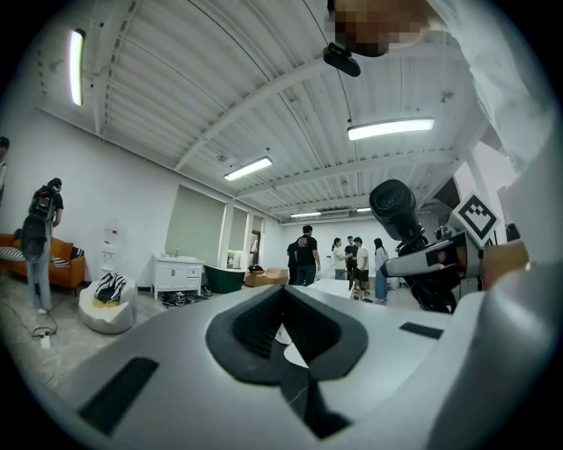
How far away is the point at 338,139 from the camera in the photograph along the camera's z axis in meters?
1.822

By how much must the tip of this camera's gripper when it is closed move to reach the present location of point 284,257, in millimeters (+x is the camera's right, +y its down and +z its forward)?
(136, 1346, 4883)

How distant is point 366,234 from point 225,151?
4.833m

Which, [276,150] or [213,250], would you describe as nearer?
[276,150]

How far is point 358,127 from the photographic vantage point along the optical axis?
1.244m

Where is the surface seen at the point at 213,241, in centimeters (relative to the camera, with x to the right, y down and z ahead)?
(-188.7, 55.1, 346.5)

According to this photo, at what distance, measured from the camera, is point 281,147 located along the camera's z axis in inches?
83.83

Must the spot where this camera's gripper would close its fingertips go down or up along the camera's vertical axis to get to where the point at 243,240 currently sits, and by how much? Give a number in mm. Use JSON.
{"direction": "down", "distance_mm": 596}

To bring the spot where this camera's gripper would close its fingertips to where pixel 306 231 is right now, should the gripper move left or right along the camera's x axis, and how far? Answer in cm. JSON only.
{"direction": "right", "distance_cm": 53.2}

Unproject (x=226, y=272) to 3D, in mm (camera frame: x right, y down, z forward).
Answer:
(-1286, 1219, 2906)

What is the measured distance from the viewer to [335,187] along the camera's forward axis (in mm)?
3309

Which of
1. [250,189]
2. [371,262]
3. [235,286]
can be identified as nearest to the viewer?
[235,286]

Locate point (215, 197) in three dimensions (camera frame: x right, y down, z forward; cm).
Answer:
(-186.5, -70.3, 357.2)

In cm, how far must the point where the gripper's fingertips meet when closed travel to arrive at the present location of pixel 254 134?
228.9

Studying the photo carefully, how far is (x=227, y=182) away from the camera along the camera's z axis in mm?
3355

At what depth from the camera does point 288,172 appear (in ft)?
9.400

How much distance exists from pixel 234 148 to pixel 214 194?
1.830 metres

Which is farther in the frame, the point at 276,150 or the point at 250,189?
the point at 250,189

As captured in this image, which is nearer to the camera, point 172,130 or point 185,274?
point 172,130

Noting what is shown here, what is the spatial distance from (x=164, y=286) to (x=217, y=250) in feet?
5.903

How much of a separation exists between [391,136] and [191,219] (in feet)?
14.537

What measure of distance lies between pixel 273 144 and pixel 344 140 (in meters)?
1.178

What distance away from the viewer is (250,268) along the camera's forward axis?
379.0 centimetres

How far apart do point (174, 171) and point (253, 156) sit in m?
2.016

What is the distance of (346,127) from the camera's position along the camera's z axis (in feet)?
5.156

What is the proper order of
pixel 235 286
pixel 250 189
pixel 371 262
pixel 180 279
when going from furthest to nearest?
pixel 371 262, pixel 250 189, pixel 235 286, pixel 180 279

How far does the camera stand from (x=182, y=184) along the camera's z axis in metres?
2.752
